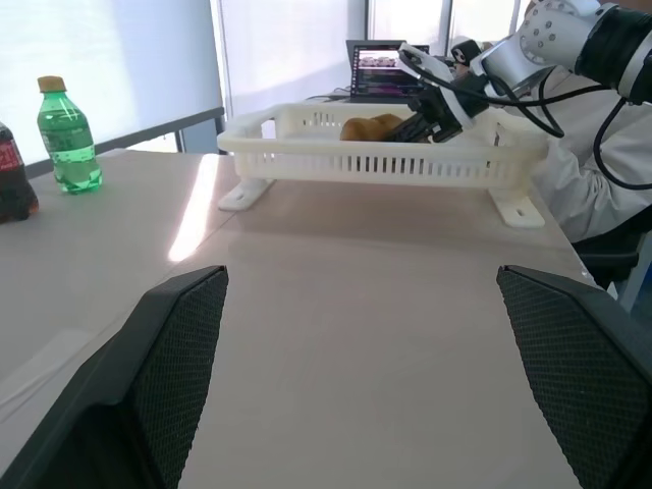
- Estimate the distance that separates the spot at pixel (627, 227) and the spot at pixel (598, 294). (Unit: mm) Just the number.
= 780
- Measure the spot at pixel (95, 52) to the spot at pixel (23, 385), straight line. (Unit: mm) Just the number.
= 881
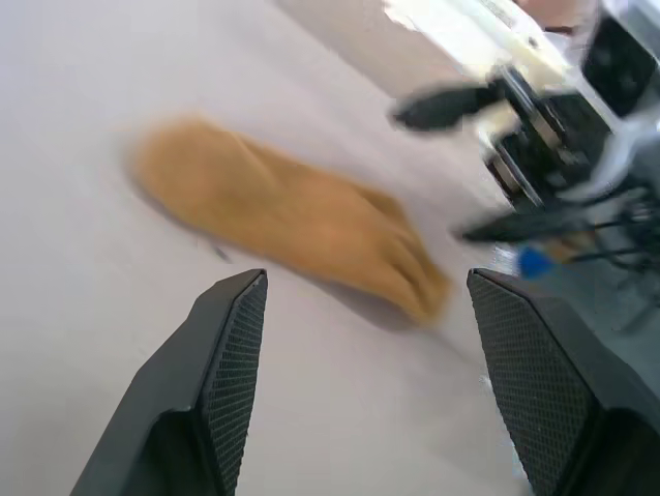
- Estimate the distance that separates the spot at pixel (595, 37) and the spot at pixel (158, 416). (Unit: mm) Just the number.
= 232
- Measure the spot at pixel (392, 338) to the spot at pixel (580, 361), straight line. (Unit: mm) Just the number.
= 136
